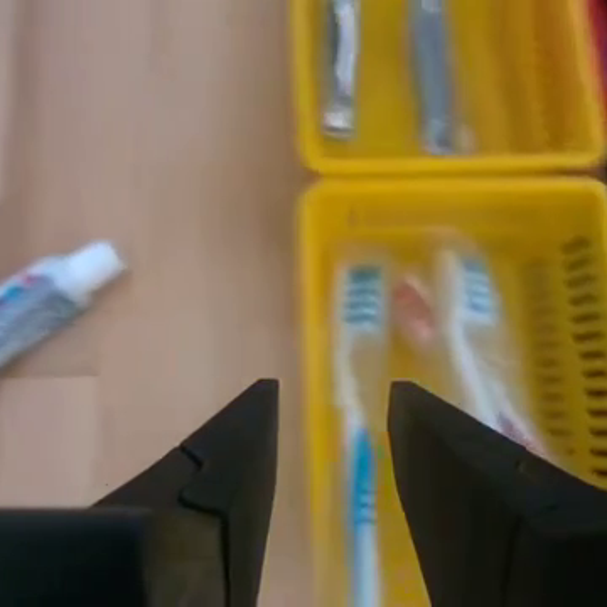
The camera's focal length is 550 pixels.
- Sorting the image centre and the white toothpaste tube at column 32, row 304 by x descending, which comes first, the object or the centre?
- the centre
- If we cropped this photo down to only its right half, would the white toothpaste tube still be in it?
- no
